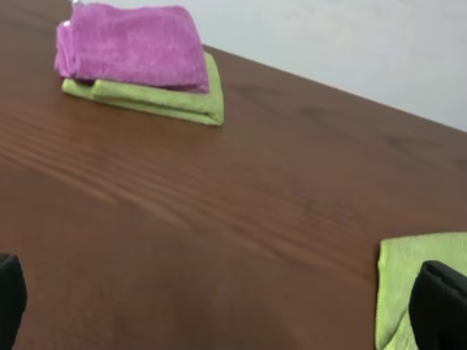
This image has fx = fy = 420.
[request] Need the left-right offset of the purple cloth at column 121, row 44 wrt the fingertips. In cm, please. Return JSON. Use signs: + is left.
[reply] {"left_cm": 9.8}
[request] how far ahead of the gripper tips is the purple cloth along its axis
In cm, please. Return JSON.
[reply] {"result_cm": 36.3}
